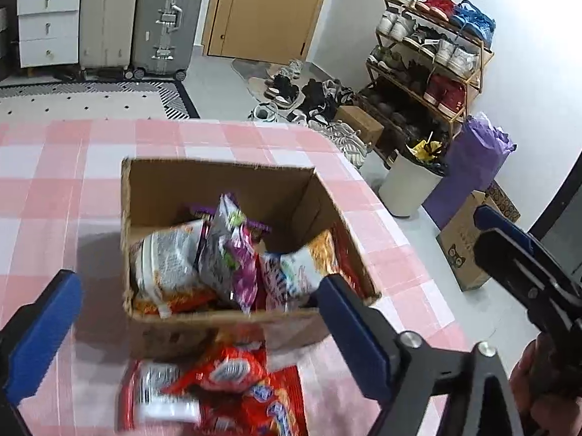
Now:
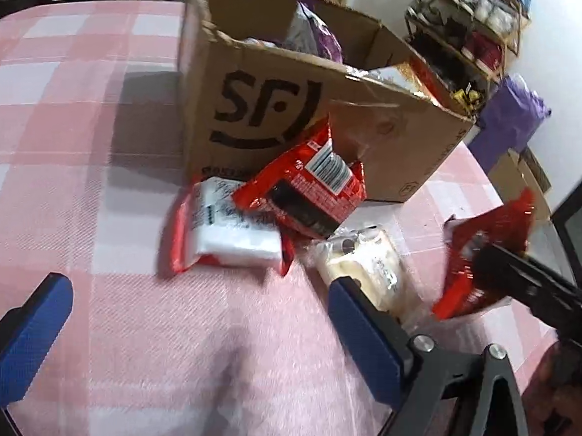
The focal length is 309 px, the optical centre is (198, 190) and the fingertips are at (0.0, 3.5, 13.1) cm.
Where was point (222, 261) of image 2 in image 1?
[160, 421]
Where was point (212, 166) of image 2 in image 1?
[148, 356]
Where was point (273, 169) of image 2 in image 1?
[187, 375]
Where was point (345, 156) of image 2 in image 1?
[246, 355]
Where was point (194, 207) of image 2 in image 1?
[137, 386]
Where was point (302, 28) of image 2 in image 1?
[222, 229]
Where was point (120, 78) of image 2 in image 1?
[74, 247]
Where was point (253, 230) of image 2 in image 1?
[179, 403]
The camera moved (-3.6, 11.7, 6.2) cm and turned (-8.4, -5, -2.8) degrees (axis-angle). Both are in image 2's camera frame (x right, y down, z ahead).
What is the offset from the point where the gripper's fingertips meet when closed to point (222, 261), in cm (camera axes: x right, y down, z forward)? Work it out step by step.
In image 1: (160, 421)
Lens distortion: too large to triangulate
Depth by eye: about 16.4 cm
Right of the camera = (x - centre x) * depth / focal length = (222 - 198) * 16.4 / 309 = 1.3 cm
Down from the camera = (y - centre y) * depth / focal length = (261 - 190) * 16.4 / 309 = 3.8 cm
From the fingertips = (right, down, depth) - fingertips = (1.3, 3.8, 16.4) - (0.0, 3.5, 13.1) = (1.3, 0.3, 3.3) cm
Between the fingers? no
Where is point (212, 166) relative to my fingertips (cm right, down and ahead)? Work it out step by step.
In image 1: (148, 356)
Lens distortion: too large to triangulate
Depth by eye: about 18.5 cm
Right of the camera = (x - centre x) * depth / focal length = (212 - 198) * 18.5 / 309 = 0.8 cm
Down from the camera = (y - centre y) * depth / focal length = (166 - 190) * 18.5 / 309 = -1.4 cm
From the fingertips = (right, down, depth) - fingertips = (0.8, -1.4, 18.5) - (0.0, 3.5, 13.1) = (0.8, -4.9, 5.4) cm
Between the fingers? no
